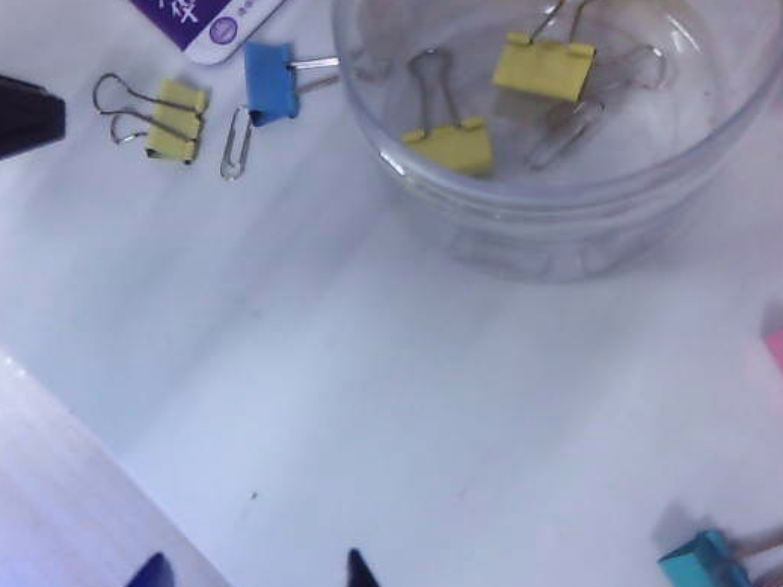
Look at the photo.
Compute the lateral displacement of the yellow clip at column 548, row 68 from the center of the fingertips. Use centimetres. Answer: right 7.0
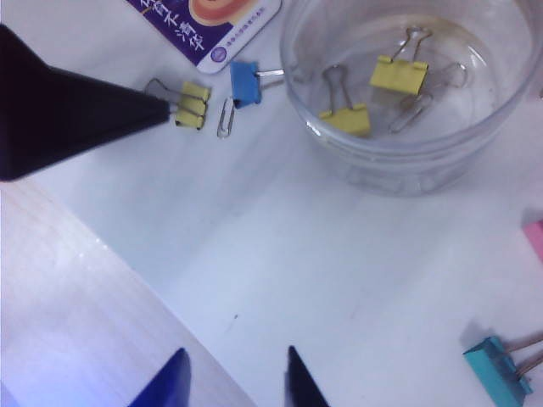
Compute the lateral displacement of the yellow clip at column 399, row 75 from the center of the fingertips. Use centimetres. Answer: right 6.9
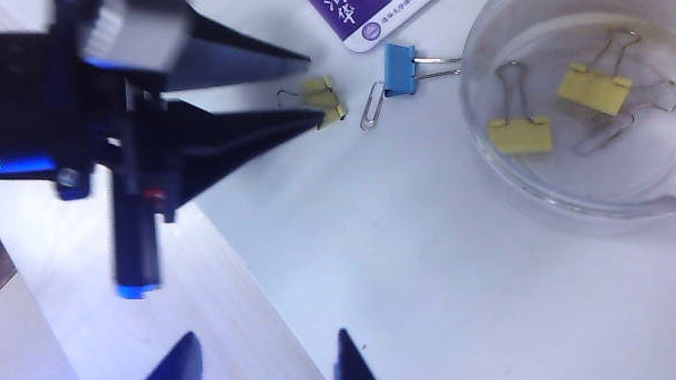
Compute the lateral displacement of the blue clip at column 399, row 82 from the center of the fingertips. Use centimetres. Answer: right 4.5
